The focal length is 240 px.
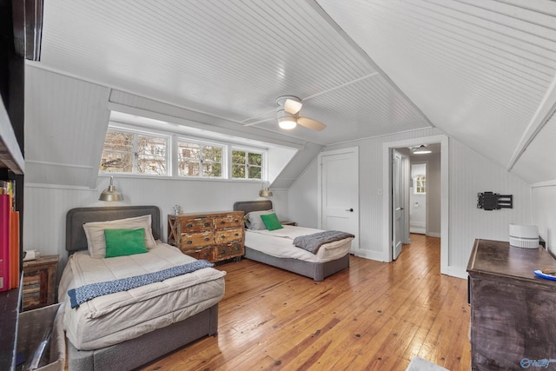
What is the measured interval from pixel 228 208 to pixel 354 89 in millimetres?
3292

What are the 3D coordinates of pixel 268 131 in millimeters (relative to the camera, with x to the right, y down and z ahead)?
(-181, -976, 4402)

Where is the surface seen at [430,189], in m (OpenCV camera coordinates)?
(4.46, 0.13, 7.11)

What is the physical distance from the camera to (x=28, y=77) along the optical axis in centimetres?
212

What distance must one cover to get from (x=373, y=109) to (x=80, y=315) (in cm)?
350

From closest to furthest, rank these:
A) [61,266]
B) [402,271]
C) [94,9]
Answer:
[94,9] → [61,266] → [402,271]

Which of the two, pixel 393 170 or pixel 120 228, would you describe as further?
pixel 393 170

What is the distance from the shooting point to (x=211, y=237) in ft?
13.1

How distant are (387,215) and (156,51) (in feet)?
13.8

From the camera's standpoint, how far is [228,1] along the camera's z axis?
4.60 feet

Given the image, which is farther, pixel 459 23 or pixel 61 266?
pixel 61 266

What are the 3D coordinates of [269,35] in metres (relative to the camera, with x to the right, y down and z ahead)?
(-0.06, -1.05, 1.69)

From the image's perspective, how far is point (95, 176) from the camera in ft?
10.4

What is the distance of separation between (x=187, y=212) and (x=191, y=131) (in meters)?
1.38

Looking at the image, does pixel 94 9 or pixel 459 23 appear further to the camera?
pixel 94 9

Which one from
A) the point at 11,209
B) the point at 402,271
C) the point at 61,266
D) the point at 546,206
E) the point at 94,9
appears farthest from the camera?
the point at 402,271

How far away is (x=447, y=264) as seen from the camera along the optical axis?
378 centimetres

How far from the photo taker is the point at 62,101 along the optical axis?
2.41 meters

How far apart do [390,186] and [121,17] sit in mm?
4366

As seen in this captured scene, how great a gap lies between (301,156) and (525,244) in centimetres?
378

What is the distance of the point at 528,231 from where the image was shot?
2129 millimetres

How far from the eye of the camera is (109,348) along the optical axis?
5.55 feet

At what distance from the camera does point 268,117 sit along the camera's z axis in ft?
11.6
